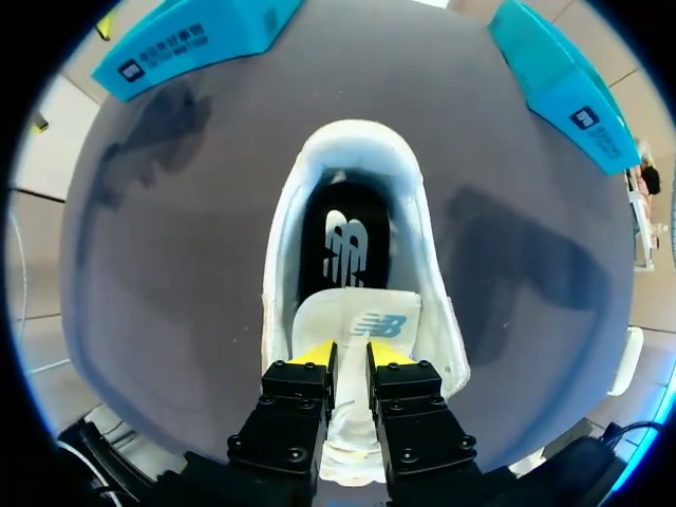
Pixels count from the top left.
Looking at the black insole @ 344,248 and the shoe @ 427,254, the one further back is the black insole.
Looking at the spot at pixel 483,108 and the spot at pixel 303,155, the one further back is the spot at pixel 483,108.
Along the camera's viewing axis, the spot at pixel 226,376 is 0.180 m out.
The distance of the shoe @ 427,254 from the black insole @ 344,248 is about 0.056 m.
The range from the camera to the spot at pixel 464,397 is 0.194 m.
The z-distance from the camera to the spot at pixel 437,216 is 0.196 m.
